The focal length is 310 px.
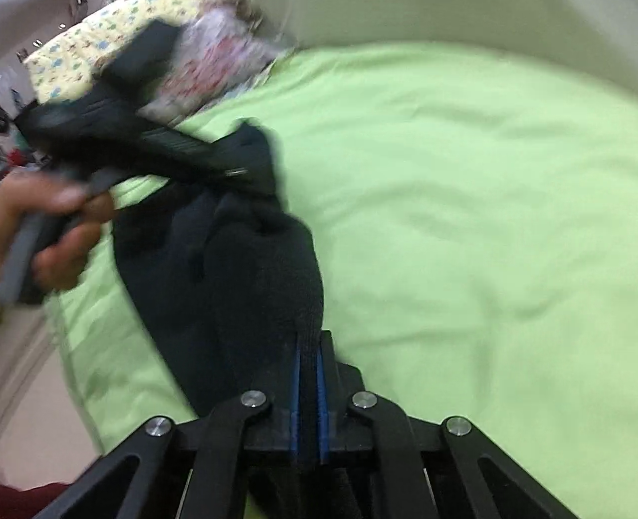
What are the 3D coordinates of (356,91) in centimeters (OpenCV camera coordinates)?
(5.7, -24.3, 39.8)

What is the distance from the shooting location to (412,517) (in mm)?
40

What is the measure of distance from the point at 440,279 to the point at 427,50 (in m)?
0.390

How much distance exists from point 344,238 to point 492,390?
168mm

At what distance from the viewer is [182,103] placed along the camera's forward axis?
1.774 feet

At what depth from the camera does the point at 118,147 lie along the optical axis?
0.407 feet

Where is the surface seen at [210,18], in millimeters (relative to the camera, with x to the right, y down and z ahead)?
(-227, -522, 483)

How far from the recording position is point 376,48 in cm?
43.0

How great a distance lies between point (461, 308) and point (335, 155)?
21.7 centimetres

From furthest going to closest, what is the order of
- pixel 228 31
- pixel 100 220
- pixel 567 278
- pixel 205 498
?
1. pixel 228 31
2. pixel 567 278
3. pixel 100 220
4. pixel 205 498

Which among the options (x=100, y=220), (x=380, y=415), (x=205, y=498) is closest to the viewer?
(x=205, y=498)

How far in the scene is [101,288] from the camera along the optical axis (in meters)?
0.331

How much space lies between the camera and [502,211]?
0.744ft

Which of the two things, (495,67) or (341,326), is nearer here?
(341,326)

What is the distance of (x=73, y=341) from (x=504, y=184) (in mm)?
525

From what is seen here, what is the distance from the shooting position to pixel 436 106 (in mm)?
327

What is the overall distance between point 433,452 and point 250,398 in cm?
5.1

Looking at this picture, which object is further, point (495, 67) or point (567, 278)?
point (495, 67)

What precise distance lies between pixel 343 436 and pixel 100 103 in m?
0.179

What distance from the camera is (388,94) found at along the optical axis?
1.208 feet

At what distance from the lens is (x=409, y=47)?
398mm

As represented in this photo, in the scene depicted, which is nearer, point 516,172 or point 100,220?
point 100,220

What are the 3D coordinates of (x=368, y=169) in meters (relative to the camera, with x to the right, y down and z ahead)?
(0.051, -0.093, 0.305)
